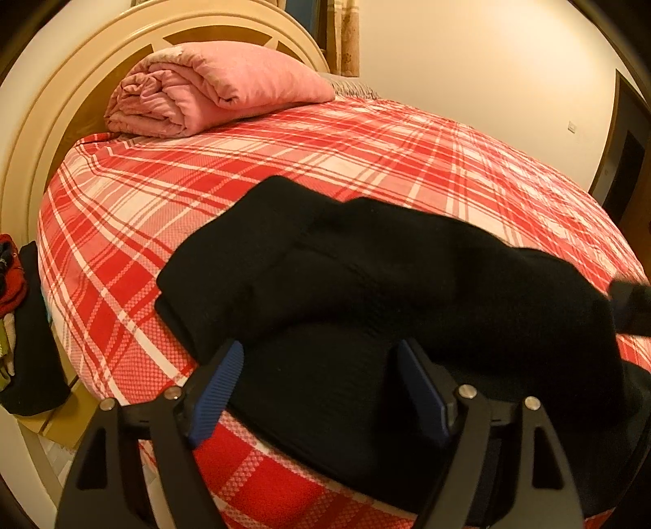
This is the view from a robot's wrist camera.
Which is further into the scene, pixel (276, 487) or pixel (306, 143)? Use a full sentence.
Of the pair pixel (276, 487) and pixel (306, 143), the one farther out is pixel (306, 143).
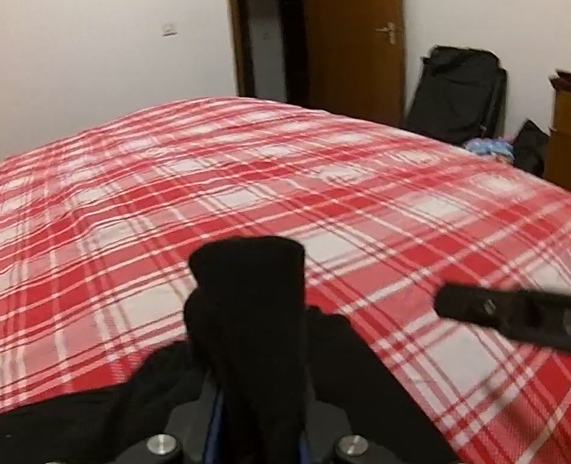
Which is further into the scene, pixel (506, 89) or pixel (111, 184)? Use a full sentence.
Of the pair pixel (506, 89) and pixel (111, 184), the one farther out is pixel (506, 89).
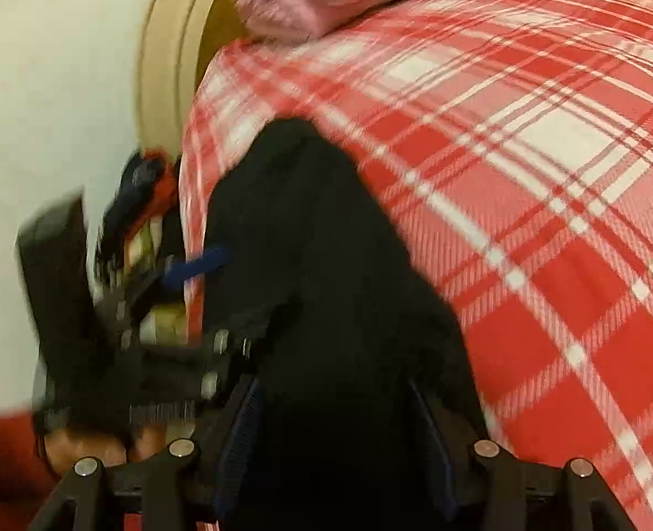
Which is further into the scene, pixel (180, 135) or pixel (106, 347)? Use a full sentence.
Of the pair pixel (180, 135) and pixel (106, 347), the one farther out is pixel (180, 135).
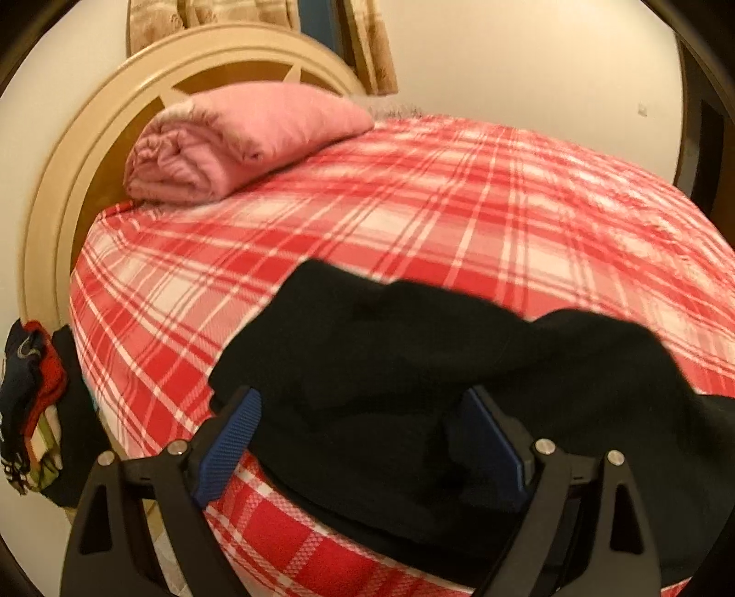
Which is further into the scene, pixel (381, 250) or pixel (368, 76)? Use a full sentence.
Of the pair pixel (381, 250) and pixel (368, 76), the one farther out is pixel (368, 76).
